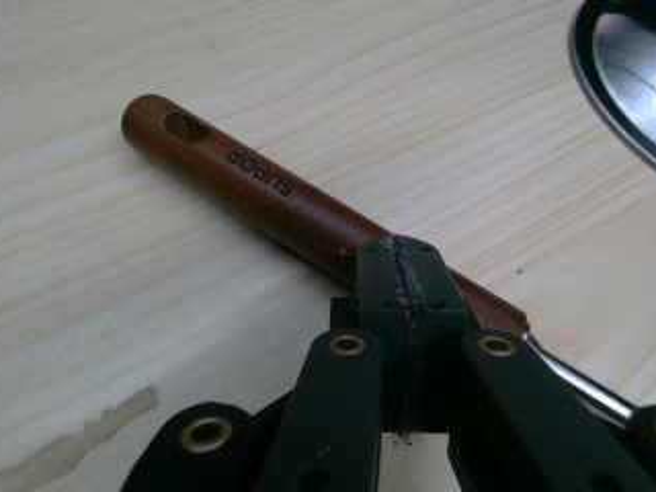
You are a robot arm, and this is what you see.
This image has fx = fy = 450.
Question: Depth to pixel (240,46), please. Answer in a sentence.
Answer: Along the camera's viewing axis, pixel (240,46) is 17 cm out.

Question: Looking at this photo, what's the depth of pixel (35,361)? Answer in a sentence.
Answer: The camera is separated from pixel (35,361) by 11 cm.

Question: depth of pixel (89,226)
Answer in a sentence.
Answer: The camera's distance to pixel (89,226) comes out to 13 cm.

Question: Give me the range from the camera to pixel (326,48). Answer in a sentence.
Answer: The z-distance from the camera to pixel (326,48) is 17 cm.

